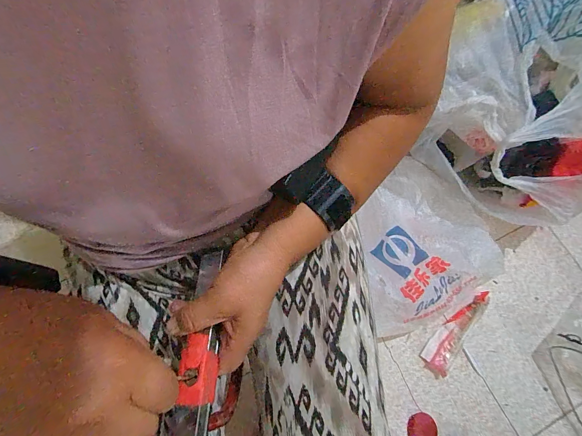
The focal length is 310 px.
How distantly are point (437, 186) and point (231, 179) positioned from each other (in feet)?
2.44

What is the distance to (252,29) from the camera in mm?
157

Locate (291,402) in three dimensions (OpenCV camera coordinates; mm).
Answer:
(0, 172, 286)

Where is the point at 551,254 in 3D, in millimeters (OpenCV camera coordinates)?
(716, 101, 843)

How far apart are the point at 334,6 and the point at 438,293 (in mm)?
660

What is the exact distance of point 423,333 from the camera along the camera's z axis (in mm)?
749

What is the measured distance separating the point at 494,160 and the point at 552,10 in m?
0.34

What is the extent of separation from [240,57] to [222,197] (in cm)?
9.9

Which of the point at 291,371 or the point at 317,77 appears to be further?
the point at 291,371

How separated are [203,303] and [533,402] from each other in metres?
0.86

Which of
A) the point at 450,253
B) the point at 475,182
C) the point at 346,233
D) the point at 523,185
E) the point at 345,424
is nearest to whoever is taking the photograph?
the point at 345,424

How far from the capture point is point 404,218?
0.77 m

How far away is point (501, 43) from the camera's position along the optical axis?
0.68 m

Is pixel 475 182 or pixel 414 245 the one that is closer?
pixel 414 245

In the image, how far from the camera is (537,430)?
69.5 centimetres

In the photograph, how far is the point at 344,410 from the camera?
0.905 ft

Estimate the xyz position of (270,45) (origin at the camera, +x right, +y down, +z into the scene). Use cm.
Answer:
(-1.1, -9.6, 16.9)

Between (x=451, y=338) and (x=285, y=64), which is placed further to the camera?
(x=451, y=338)

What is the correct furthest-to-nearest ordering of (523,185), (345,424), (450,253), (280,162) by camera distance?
(450,253), (523,185), (345,424), (280,162)

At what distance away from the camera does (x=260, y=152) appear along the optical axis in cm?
20.8

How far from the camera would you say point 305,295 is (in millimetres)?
319

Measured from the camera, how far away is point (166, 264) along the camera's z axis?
0.30 metres

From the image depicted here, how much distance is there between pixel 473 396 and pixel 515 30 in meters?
0.83
